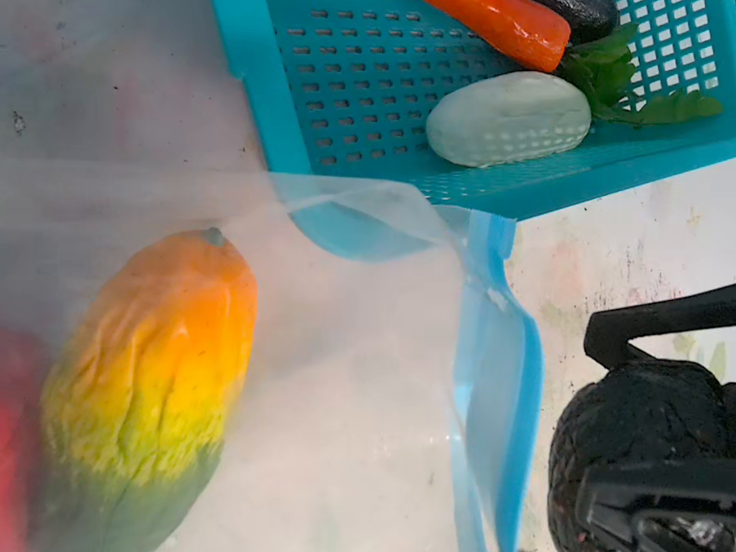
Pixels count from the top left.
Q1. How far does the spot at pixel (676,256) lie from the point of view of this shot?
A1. around 465 mm

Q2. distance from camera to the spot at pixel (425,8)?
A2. around 336 mm

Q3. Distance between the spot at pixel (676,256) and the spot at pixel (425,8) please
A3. around 316 mm

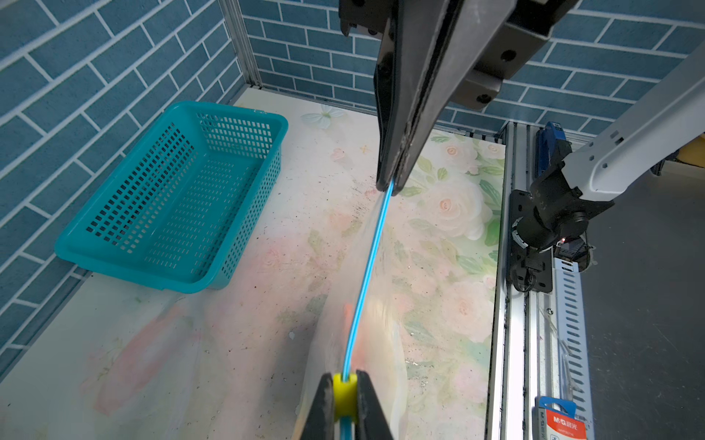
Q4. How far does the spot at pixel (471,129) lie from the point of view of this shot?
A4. around 662 mm

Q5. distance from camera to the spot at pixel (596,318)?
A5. around 403 mm

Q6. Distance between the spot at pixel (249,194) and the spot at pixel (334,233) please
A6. around 169 mm

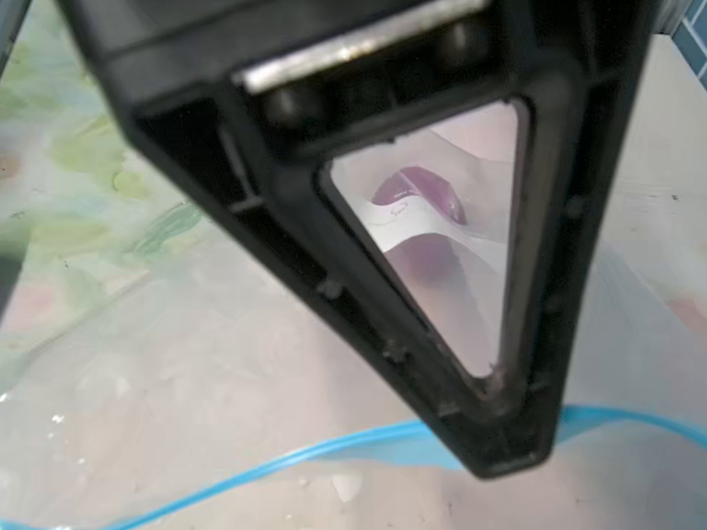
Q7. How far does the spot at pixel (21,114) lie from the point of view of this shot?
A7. around 437 mm

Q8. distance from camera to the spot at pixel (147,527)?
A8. around 264 mm

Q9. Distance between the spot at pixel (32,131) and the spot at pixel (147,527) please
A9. around 305 mm

